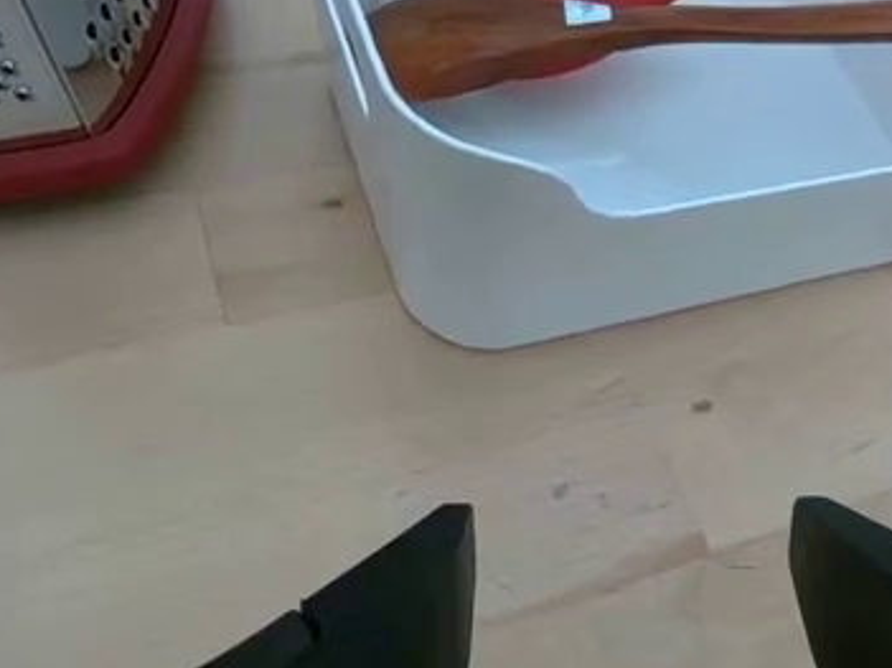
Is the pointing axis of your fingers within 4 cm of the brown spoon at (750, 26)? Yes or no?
No
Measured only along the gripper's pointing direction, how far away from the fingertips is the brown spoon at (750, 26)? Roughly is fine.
6 in
